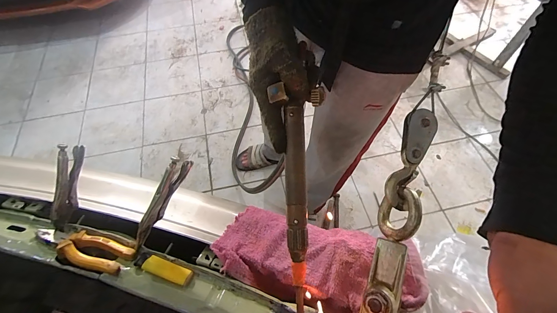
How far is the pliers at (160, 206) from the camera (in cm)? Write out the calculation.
Edge pixels: (187, 159), (135, 266)
True span across the line of sight ~ 17.1 cm
Apparent span = sqrt((187 - 135)**2 + (266 - 159)**2) = 119 px
Focal length ~ 280 px
Depth = focal length * true span / apparent span = 280 * 17.1 / 119 = 40.2 cm
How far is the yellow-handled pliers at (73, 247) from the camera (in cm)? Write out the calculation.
Edge pixels: (35, 235), (135, 253)
True span across the line of sight ~ 14.6 cm
Apparent span = sqrt((135 - 35)**2 + (253 - 235)**2) = 102 px
Depth = focal length * true span / apparent span = 280 * 14.6 / 102 = 40.1 cm
